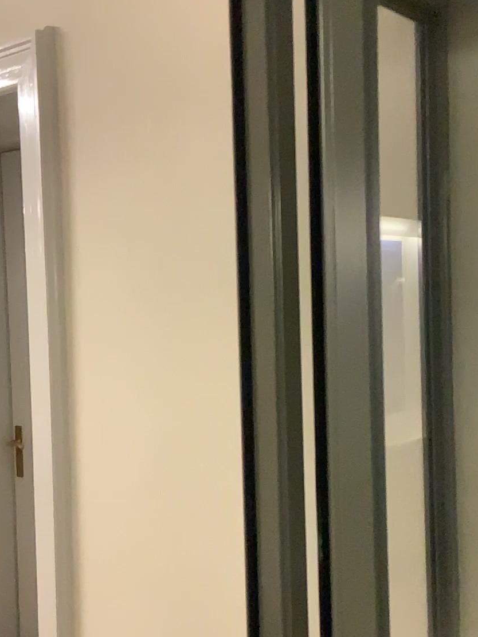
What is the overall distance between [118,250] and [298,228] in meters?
1.74

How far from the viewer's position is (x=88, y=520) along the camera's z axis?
2.97 metres

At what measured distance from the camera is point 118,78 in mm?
2841

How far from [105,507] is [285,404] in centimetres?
184

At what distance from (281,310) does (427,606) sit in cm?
43

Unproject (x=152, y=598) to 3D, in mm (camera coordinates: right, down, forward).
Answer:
(-265, 861, 2800)

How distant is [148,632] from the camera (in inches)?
111

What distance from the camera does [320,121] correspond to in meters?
1.14

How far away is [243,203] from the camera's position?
1.24 metres

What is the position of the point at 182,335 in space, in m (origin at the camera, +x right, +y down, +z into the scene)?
(-0.16, 0.05, 2.69)

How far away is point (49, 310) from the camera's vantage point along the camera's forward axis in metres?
3.04

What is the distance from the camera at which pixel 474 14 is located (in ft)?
3.83

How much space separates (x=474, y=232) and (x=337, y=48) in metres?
0.29

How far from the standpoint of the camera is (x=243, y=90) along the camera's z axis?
1.21 metres

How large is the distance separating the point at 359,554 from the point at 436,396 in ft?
0.73

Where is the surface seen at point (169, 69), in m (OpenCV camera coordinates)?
(-0.20, -0.73, 2.69)

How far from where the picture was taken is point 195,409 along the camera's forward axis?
8.74 ft
